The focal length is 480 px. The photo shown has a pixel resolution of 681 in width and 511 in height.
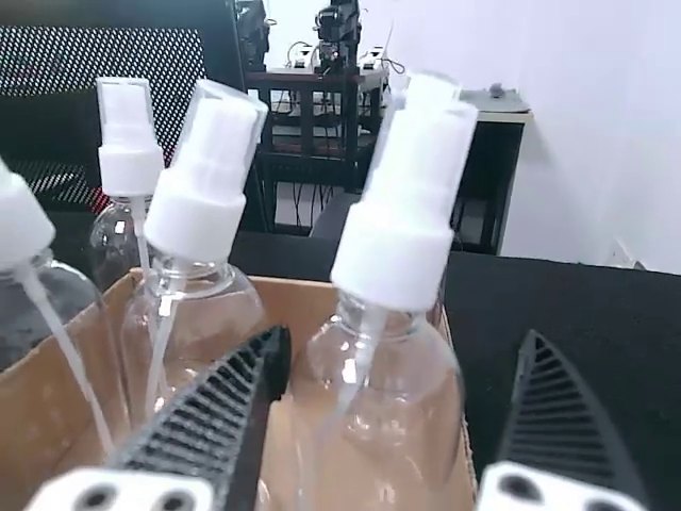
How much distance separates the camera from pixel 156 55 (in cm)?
39.5

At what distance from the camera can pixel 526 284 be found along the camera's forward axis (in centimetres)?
33.0

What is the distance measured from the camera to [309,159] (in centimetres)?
136.6

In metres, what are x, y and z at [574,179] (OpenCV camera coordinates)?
(0.843, -0.250, 1.707)

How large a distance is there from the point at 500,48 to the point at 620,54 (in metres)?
0.439

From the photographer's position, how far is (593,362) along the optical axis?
0.261 m

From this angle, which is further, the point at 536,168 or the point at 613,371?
the point at 536,168

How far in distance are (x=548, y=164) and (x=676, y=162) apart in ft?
1.988

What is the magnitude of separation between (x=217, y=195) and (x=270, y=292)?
0.422ft

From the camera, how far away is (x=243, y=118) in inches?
4.68

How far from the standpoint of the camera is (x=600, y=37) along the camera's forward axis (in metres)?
1.545

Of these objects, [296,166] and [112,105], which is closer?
[112,105]

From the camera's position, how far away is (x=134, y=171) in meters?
0.182

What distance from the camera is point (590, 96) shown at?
160.9 centimetres

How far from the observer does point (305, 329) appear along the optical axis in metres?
0.250

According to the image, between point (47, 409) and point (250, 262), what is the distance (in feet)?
0.652

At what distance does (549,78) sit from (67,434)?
1.867m

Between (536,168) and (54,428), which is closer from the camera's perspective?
(54,428)

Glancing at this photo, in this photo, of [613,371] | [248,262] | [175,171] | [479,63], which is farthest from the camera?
[479,63]

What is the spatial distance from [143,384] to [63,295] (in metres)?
0.037

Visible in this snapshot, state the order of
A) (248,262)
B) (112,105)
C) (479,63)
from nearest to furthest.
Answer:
(112,105) → (248,262) → (479,63)

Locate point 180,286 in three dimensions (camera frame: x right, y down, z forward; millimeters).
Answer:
(-42, 10, 132)

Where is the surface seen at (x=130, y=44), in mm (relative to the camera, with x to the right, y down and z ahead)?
(-165, -167, 393)
